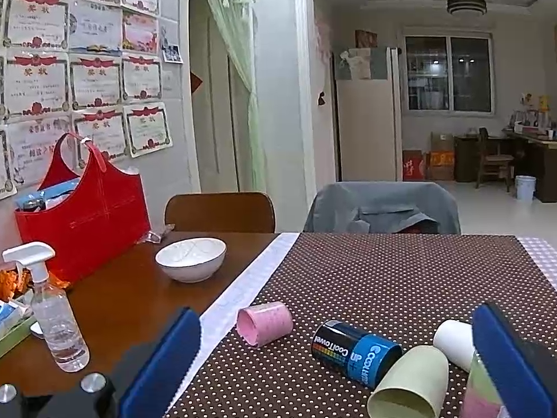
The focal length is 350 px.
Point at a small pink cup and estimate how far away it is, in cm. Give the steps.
Position in the image: (266, 323)
Endpoints: (258, 304), (269, 343)
Size in pixels = sqrt((269 - 258)^2 + (343 - 304)^2) = 41 px
Real size ≈ 5.5 cm
Distance from the camera = focal length * real size / size in pixels = 350 * 5.5 / 41 = 47.0 cm
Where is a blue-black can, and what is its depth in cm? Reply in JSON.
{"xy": [358, 352], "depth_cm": 38.2}
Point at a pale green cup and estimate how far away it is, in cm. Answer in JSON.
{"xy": [410, 394], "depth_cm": 32.9}
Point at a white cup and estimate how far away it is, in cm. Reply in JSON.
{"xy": [450, 336], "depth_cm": 41.3}
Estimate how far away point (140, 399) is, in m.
0.07
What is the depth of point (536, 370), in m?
0.07
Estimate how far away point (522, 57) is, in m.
3.90
